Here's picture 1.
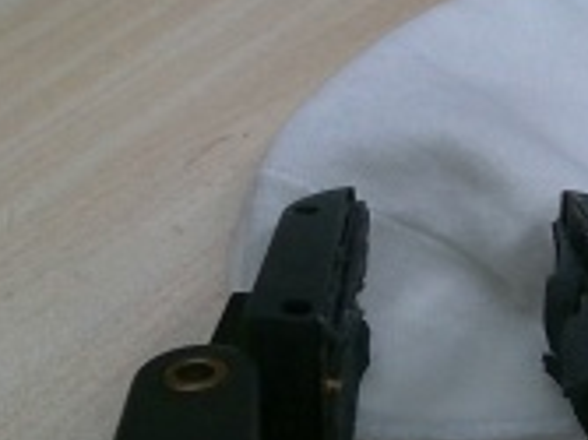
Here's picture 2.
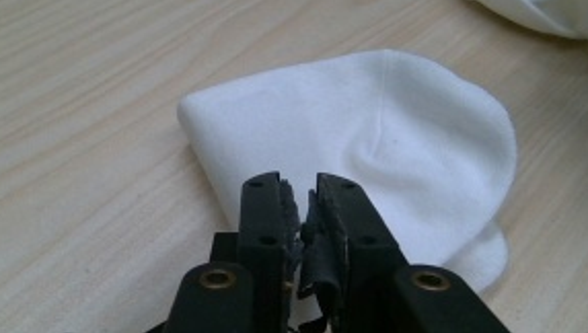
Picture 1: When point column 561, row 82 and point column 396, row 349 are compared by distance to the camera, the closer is point column 396, row 349.
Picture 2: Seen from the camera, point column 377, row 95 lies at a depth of 15.2 cm.
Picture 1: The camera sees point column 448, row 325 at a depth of 9.6 cm.
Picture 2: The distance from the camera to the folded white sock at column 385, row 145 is 14.5 cm.
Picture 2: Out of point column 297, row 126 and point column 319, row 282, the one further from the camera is point column 297, row 126.
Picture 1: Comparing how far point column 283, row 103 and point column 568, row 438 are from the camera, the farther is point column 283, row 103.
